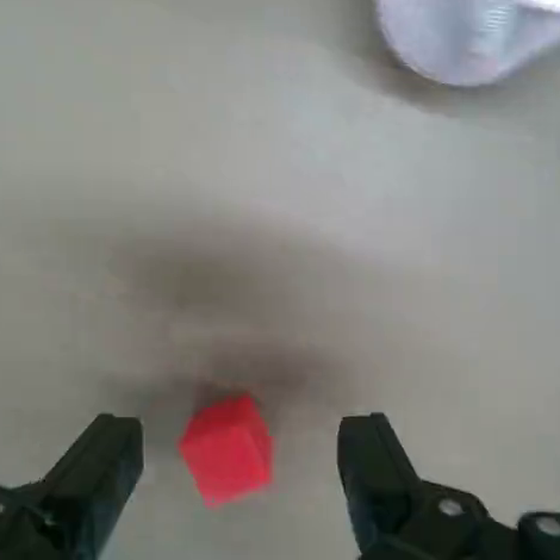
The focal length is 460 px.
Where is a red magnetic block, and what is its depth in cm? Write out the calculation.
Position in the image: (225, 446)
Edges: (208, 408), (247, 491)
Apparent size = √((247 − 208)² + (491 − 408)²) = 92 px
True size ≈ 4.7 cm
Depth = focal length × true size / apparent size = 460 × 4.7 / 92 = 23.5 cm
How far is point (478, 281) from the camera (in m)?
0.240
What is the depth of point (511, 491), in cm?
26.0
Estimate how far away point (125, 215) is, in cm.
23.8
